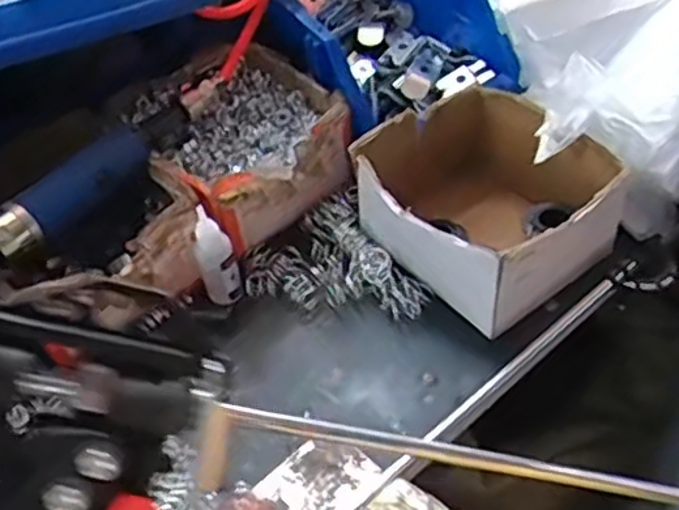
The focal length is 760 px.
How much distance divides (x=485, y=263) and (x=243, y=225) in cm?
18.3

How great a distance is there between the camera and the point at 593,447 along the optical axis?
26.03 inches

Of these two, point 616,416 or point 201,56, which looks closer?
point 201,56

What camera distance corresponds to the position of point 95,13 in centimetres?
50.2

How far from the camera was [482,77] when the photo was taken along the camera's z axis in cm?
62.8

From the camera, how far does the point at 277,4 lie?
614 millimetres

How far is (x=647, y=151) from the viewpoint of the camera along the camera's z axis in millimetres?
500

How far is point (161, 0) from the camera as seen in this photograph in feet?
1.69

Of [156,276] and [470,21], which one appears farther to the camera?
[470,21]

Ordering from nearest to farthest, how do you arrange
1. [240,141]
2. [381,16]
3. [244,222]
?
[244,222]
[240,141]
[381,16]

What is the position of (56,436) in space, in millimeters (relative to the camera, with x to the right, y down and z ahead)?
(-92, 59, 248)

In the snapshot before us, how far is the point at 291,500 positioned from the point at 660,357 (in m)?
0.48

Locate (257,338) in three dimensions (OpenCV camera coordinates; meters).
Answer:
(-0.055, 0.056, 0.517)

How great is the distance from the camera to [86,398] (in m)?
0.25

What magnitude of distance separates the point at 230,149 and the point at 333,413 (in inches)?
9.22

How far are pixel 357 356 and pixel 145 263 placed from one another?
152 mm

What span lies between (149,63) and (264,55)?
0.320 ft

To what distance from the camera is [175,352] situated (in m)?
0.26

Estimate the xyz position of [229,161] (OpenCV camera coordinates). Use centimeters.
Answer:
(-8.5, -7.2, 58.4)

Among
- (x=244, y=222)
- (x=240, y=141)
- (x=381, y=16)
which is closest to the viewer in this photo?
(x=244, y=222)

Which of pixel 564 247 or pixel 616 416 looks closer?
pixel 564 247

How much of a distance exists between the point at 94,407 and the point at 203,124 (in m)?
0.40

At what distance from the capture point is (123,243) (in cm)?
55.4
